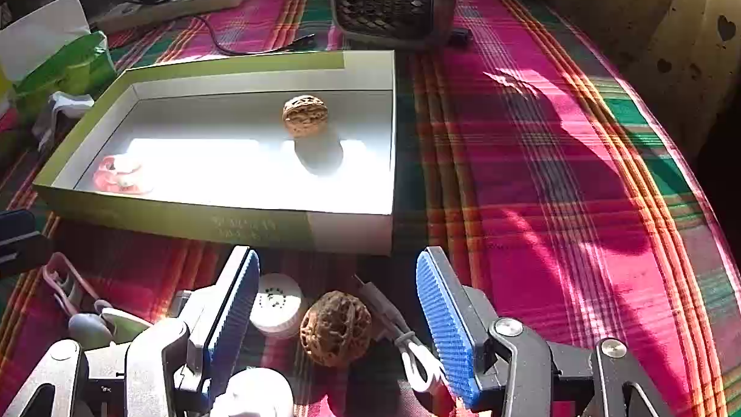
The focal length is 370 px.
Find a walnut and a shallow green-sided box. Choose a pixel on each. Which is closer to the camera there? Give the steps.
Walnut: at (304, 115), depth ≈ 24.1 cm
Shallow green-sided box: at (192, 219), depth ≈ 18.4 cm
Depths: 18.4 < 24.1
Closer: shallow green-sided box
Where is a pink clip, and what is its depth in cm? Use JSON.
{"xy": [119, 173], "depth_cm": 22.2}
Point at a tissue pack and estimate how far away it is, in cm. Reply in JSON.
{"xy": [58, 58], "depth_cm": 33.9}
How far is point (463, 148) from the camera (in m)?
0.234
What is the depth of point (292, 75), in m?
0.285
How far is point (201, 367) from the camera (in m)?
0.067
